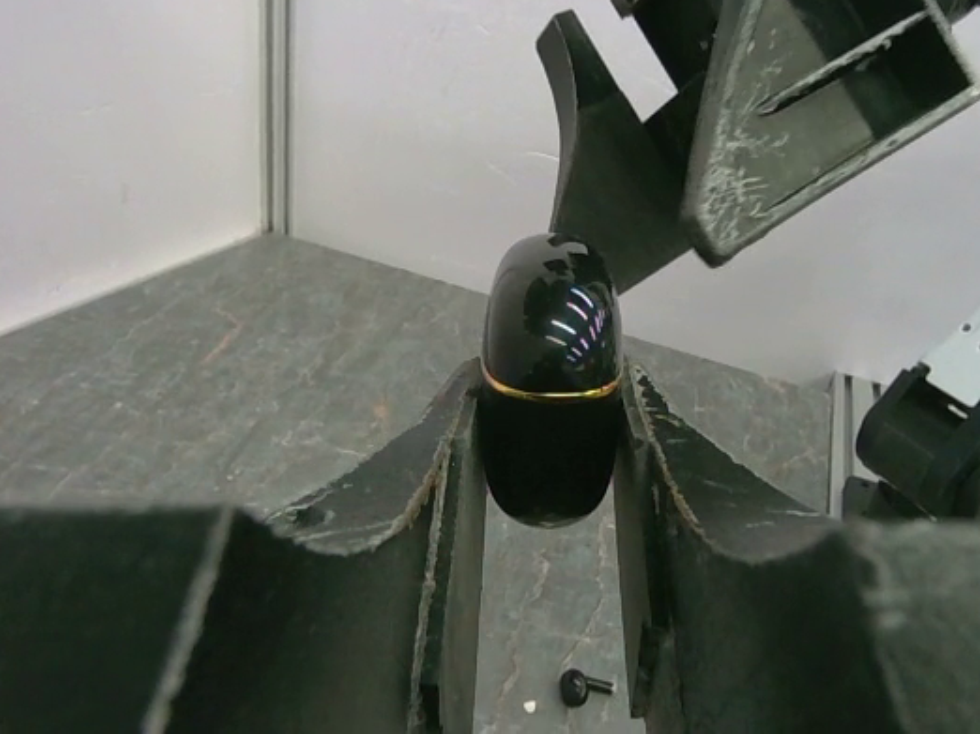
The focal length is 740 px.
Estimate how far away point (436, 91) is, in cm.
85.1
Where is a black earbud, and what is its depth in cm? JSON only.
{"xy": [551, 413], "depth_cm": 11.0}
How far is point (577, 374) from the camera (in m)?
0.108
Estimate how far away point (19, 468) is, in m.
0.493
